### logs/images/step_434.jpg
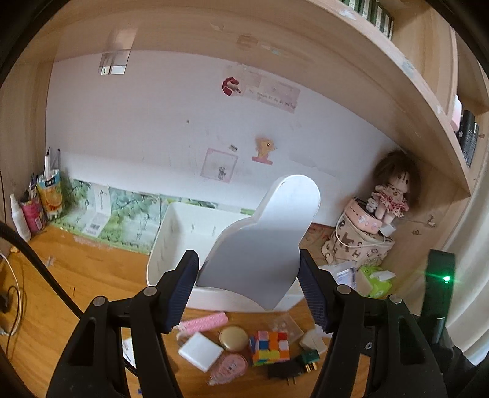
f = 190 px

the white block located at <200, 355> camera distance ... 21.7 cm
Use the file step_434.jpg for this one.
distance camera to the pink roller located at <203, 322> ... 28.0 cm
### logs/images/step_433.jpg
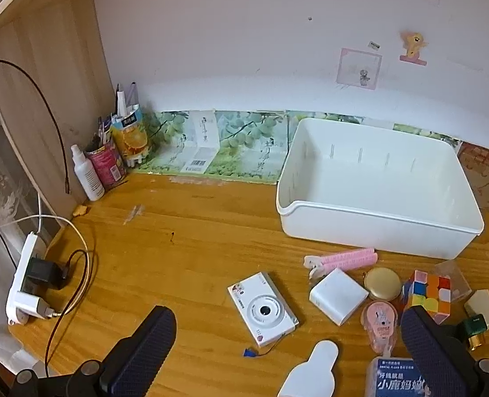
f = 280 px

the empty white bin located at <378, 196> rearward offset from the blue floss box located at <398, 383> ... 25.3 cm
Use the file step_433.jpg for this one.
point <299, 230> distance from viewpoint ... 39.1 cm
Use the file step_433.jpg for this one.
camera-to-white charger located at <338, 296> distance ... 30.0 cm
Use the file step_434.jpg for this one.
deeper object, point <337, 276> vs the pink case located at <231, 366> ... The pink case located at <231, 366>
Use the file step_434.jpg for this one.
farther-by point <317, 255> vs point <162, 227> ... 20.1 cm
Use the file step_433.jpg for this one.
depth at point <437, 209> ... 41.7 cm
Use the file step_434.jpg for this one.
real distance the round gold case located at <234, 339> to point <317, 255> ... 40.1 cm
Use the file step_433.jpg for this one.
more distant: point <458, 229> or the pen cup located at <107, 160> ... The pen cup located at <107, 160>
